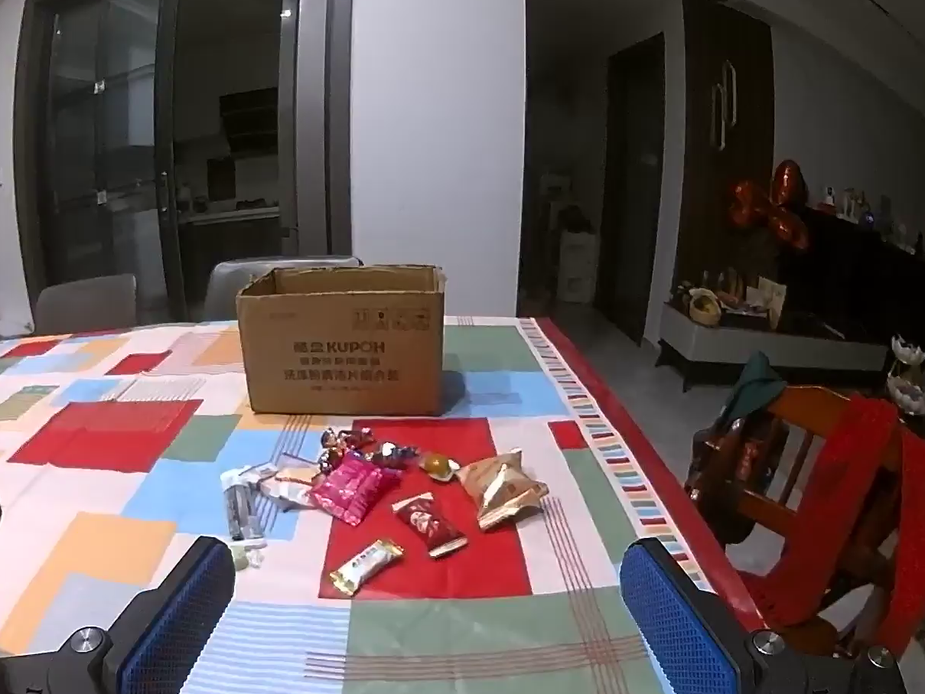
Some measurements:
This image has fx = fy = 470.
Query: Identify the smaller object in real life: the pink packet or the brown cardboard box at 329,340.
Result: pink packet
Query: On screen, must the pink packet move down or up to reach the brown cardboard box at 329,340?
Result: up
